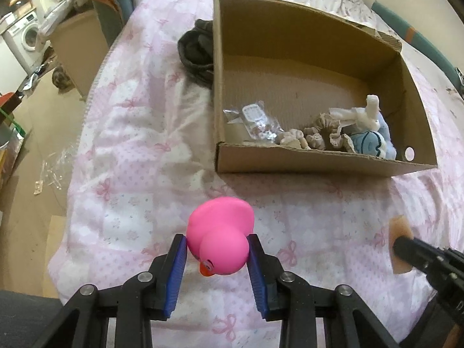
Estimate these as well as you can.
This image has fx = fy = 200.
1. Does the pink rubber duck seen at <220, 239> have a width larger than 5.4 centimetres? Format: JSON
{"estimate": false}
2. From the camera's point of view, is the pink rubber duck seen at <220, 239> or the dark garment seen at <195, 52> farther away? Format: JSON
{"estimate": "dark garment"}
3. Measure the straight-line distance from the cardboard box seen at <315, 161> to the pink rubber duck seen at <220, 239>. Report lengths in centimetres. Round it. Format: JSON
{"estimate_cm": 10}
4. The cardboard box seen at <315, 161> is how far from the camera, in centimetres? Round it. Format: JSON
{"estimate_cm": 15}
